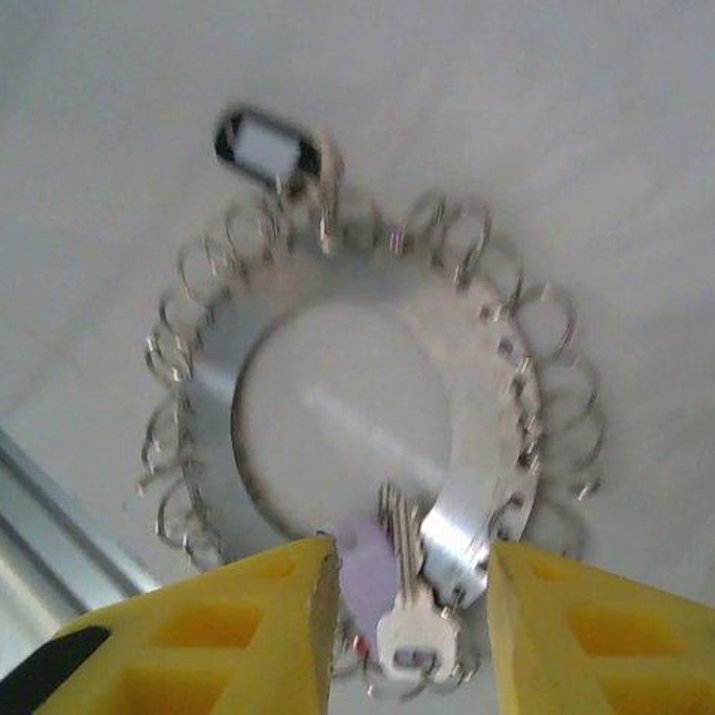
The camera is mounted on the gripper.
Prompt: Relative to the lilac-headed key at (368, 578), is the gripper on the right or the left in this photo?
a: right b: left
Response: a

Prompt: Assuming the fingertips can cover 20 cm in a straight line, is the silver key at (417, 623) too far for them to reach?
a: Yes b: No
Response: b

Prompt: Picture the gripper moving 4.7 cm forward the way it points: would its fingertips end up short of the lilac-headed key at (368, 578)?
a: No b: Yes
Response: b

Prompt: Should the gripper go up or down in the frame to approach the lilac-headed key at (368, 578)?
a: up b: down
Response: b

